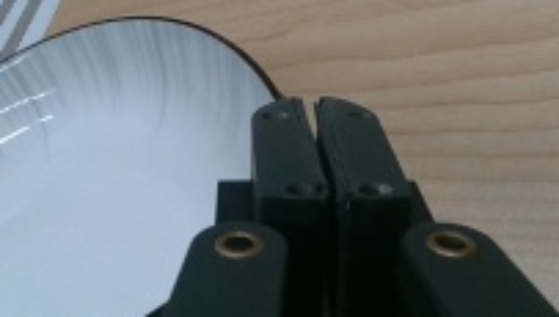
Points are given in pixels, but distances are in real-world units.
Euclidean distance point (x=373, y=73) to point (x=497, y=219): 6.2 centimeters
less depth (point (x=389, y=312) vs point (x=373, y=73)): Point (x=389, y=312)
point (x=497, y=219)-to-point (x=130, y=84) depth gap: 3.5 centimeters
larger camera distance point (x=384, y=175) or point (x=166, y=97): Point (x=166, y=97)
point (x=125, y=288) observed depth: 16.8 centimeters
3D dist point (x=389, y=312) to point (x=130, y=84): 12.9 centimeters
